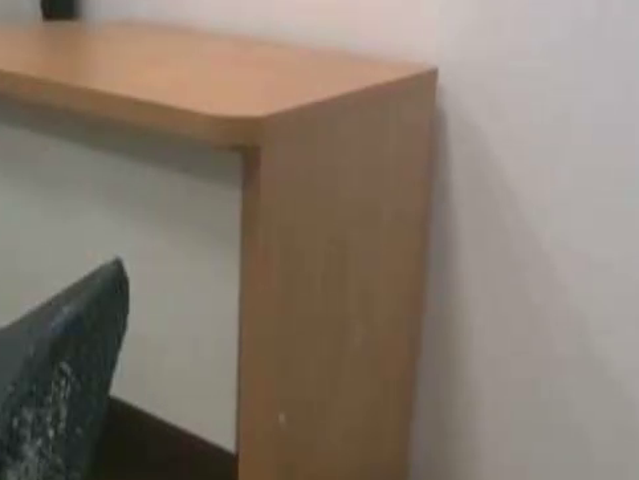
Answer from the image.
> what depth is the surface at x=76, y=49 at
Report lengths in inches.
21.7 inches
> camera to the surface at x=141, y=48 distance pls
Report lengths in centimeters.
58.2 centimeters
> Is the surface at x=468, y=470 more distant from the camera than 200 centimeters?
nope
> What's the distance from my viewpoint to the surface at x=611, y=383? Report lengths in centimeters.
61.3 centimeters
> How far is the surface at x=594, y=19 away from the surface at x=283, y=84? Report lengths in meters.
0.294 meters
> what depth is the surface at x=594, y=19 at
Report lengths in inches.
22.1 inches
